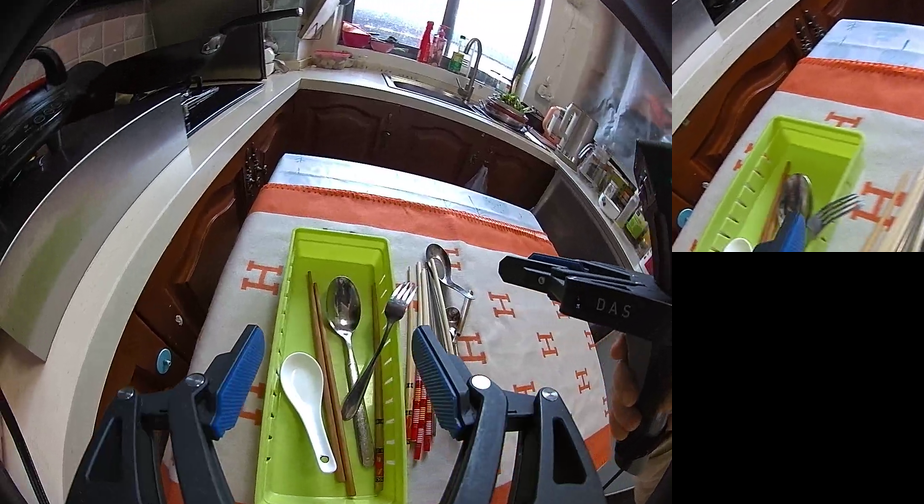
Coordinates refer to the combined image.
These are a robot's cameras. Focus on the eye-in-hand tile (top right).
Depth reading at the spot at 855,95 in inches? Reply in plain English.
Measured from the camera, the spot at 855,95 is 14.9 in away.
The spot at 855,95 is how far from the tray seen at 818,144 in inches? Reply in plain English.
The Euclidean distance from the tray seen at 818,144 to the spot at 855,95 measures 3.7 in.
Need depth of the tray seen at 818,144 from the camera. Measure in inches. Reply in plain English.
Measured from the camera, the tray seen at 818,144 is 13.1 in away.
